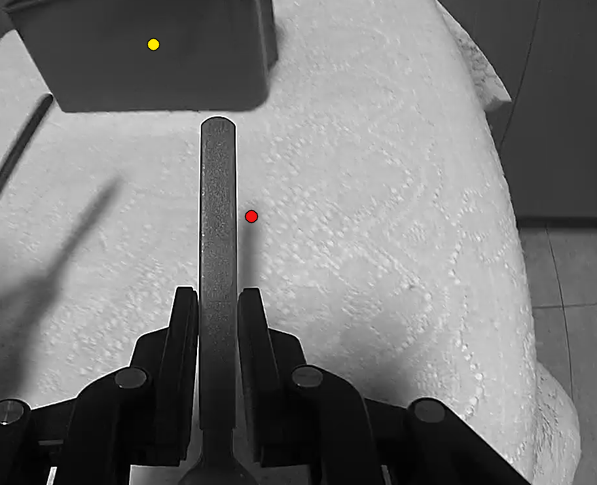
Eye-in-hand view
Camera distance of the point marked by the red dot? 21.1 cm.
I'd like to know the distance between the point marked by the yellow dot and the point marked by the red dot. 12.5 cm.
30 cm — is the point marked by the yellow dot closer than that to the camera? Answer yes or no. Yes.
